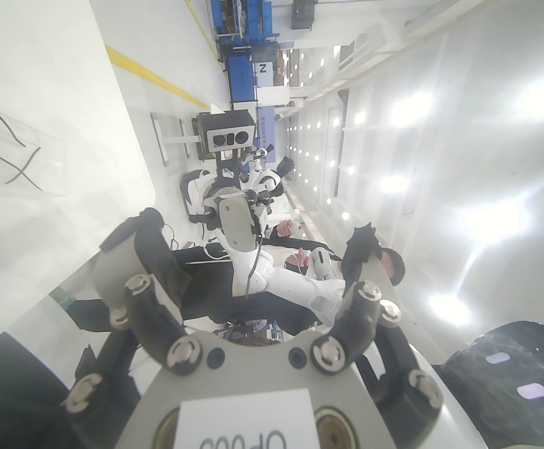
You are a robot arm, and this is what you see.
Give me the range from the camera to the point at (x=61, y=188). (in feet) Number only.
1.0
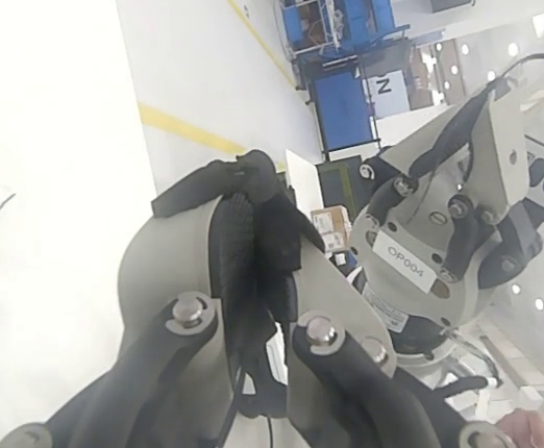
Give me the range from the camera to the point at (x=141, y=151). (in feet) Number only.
2.3
